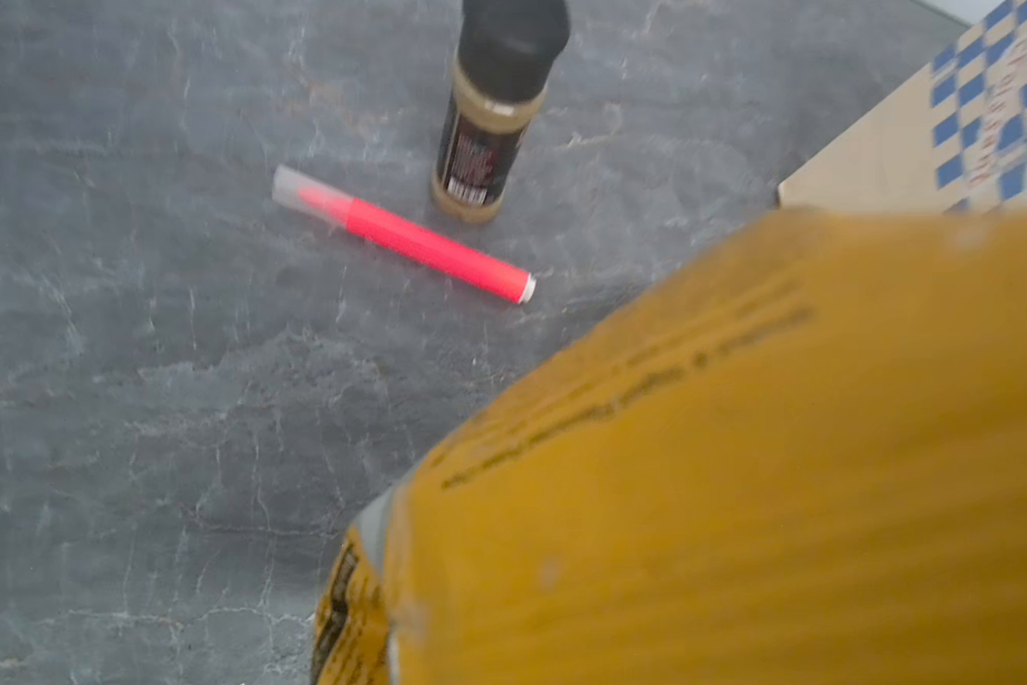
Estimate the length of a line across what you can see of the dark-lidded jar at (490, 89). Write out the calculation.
True size ~ 3.8 cm
Edges: (452, 83), (544, 99)
Size in pixels = sqrt((544 - 452)**2 + (99 - 83)**2) = 93 px
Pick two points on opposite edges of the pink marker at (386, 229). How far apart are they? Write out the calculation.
True size ~ 13.3 cm
Edges: (273, 180), (531, 293)
Size in pixels = sqrt((531 - 273)**2 + (293 - 180)**2) = 282 px
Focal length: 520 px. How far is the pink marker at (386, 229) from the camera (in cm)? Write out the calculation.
Distance from the camera = focal length * true size / size in pixels = 520 * 13.3 / 282 = 24.5 cm
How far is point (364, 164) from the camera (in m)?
0.270
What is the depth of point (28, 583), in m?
0.186
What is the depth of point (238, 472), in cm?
21.6
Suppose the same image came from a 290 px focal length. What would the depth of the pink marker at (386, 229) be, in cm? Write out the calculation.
Distance from the camera = focal length * true size / size in pixels = 290 * 13.3 / 282 = 13.7 cm
